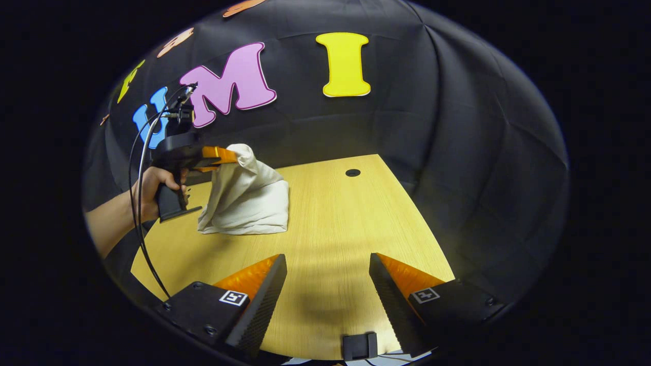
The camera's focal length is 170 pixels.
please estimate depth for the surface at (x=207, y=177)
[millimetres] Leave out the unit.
740

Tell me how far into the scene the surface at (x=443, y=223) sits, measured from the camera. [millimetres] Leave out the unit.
576

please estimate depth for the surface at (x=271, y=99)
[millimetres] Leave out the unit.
485

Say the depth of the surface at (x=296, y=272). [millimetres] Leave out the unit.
297

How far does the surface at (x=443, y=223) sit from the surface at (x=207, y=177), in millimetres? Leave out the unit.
1219

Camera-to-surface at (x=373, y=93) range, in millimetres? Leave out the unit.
504

